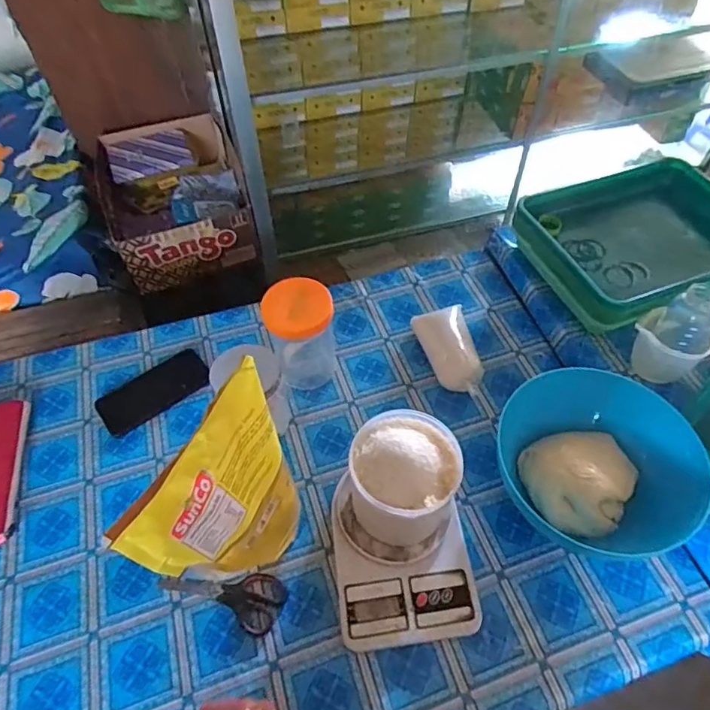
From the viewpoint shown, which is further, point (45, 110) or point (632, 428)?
point (45, 110)

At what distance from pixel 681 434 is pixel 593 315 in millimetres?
216

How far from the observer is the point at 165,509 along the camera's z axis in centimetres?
44.7

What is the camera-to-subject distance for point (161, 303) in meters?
1.329

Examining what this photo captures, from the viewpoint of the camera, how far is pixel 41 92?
1509 mm

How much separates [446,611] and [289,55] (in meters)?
1.200

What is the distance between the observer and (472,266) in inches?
36.62

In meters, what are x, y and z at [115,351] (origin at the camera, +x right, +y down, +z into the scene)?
(-0.382, -0.005, 0.840)

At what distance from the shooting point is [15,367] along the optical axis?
32.34 inches

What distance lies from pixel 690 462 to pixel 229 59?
94.8 centimetres

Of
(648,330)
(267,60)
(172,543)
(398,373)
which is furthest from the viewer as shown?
(267,60)

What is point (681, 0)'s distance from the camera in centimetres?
143.5

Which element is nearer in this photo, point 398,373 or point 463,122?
point 398,373

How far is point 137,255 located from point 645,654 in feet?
3.684

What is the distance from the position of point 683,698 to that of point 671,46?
1606mm

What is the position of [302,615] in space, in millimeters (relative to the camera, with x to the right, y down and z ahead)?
(-61, 306, 618)

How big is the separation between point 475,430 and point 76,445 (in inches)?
22.37

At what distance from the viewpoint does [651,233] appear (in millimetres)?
864

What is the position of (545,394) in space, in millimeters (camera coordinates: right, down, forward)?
(249, 51, 671)

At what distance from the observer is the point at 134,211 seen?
1342mm

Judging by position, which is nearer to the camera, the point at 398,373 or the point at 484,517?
the point at 484,517

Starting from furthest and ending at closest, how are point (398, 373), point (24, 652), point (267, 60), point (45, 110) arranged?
point (45, 110)
point (267, 60)
point (398, 373)
point (24, 652)

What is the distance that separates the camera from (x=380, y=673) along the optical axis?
58.0 centimetres
